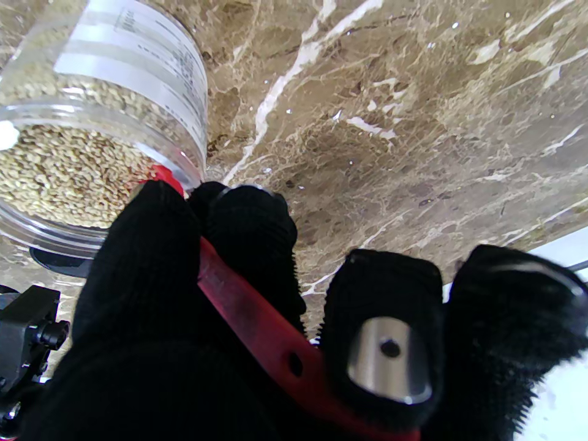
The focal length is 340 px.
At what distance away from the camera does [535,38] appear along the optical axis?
0.206 meters

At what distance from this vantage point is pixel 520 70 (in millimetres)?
225

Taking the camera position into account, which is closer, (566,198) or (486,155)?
(486,155)

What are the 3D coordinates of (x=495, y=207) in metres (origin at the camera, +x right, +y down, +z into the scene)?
(0.209, -0.013, 0.372)

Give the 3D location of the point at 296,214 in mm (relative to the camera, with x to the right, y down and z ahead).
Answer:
(1, -5, 310)

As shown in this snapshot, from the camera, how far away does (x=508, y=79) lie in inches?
9.00

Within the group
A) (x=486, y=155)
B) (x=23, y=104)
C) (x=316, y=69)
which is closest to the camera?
(x=23, y=104)

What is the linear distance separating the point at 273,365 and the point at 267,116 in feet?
0.570

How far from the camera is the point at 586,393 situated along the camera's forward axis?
1.438 ft

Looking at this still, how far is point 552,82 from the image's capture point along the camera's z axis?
23.9 centimetres

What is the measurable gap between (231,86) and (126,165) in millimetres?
89

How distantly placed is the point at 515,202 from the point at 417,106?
0.210m

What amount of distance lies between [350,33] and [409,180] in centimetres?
15.4

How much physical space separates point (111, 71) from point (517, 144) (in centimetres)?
30.1

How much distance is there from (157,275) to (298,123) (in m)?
0.176

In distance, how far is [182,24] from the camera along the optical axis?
15.8 centimetres

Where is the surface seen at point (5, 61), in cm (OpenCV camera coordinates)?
(-14.5, -8.0, 15.4)

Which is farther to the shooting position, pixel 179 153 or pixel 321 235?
pixel 321 235

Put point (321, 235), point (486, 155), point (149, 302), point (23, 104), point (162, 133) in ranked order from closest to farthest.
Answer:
1. point (149, 302)
2. point (23, 104)
3. point (162, 133)
4. point (486, 155)
5. point (321, 235)

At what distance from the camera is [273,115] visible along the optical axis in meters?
0.213

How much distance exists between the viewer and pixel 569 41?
21.3cm

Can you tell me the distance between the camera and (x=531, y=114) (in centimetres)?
26.2

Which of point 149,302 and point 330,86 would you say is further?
point 330,86
